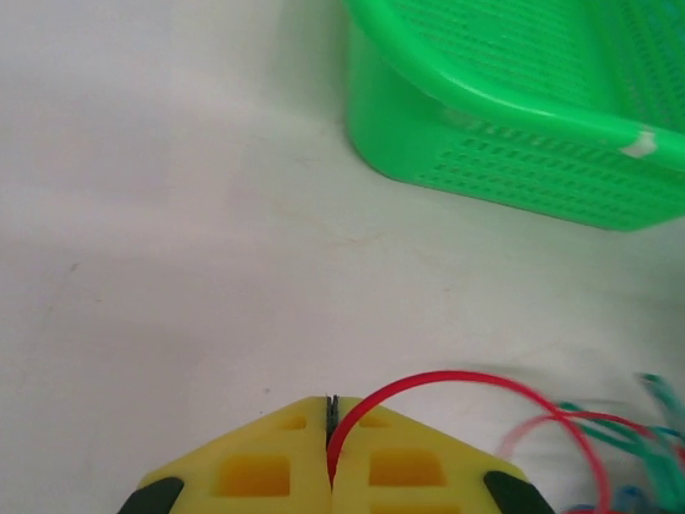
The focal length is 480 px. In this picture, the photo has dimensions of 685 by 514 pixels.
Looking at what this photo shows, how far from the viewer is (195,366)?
18.4cm

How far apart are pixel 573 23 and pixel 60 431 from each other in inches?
17.02

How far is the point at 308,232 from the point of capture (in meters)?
0.225

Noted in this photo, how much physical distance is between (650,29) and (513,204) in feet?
0.626

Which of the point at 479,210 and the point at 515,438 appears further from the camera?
the point at 479,210

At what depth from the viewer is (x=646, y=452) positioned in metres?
0.226

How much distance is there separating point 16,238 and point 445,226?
0.639 ft

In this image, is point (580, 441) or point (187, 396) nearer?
point (187, 396)

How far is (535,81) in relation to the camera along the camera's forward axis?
328mm

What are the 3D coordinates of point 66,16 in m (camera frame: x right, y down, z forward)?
(-0.140, -0.122, 0.233)

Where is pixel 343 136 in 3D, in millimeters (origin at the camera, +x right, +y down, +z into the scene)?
(1, -65, 258)

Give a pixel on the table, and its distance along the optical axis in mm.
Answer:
(120, 197), 203 mm

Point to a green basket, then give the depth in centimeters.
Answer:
(509, 112), 16.0 centimeters

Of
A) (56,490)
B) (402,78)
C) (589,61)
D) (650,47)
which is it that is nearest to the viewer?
(56,490)

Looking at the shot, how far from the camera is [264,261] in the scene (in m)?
0.211

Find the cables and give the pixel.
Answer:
(666, 480)

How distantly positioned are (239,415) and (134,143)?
5.13 inches

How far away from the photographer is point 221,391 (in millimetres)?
183

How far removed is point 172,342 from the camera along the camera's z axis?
0.605 feet

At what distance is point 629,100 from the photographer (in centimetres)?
33.4
